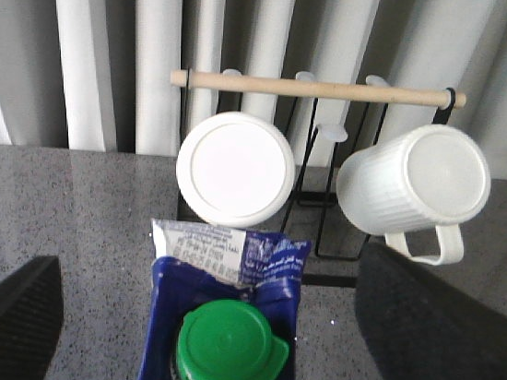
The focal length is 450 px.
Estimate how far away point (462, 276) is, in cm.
46.4
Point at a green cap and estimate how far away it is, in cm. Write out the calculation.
Position in the image: (229, 344)
Edge pixels: (177, 341), (284, 366)
Span in the image = sqrt((284 - 177)**2 + (366 - 341)**2) = 110 px
Actual span ~ 3.5 cm
Depth = focal length * actual span / span in the image = 450 * 3.5 / 110 = 14.3 cm
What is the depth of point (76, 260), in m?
0.420
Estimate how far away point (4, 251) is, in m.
0.421
